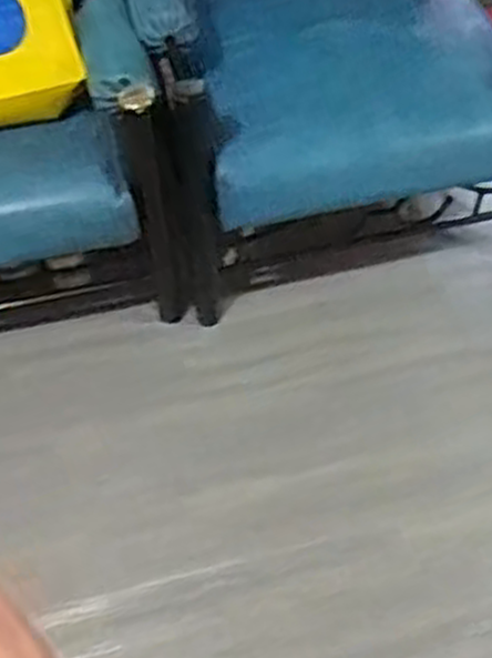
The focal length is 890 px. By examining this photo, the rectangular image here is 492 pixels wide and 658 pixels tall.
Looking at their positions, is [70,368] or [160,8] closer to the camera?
[160,8]

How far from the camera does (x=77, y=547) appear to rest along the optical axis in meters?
1.486

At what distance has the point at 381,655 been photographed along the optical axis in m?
1.400

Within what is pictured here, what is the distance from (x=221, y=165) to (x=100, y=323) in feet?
1.498

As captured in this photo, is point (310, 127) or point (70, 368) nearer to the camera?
point (310, 127)

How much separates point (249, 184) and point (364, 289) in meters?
0.431

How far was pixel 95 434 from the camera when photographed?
1614mm

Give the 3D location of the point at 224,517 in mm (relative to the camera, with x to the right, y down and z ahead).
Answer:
(-32, 305, 1516)

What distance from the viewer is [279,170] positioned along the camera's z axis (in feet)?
4.795

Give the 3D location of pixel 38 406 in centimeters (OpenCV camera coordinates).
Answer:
(-36.5, 13.3, 164.9)

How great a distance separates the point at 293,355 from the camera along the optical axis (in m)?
1.689

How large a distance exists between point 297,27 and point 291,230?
14.43 inches

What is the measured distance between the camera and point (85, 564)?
1.475 meters

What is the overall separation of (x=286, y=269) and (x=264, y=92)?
1.280 feet

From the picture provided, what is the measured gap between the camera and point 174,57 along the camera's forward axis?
1.447 m

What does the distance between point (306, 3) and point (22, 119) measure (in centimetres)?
54.8

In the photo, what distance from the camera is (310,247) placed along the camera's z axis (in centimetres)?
169.8

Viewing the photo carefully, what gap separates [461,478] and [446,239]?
1.753 feet

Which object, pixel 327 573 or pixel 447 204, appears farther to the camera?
pixel 447 204

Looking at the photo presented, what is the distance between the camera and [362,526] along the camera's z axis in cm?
151.7

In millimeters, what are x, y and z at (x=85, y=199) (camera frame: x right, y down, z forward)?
(-257, -211, 1457)
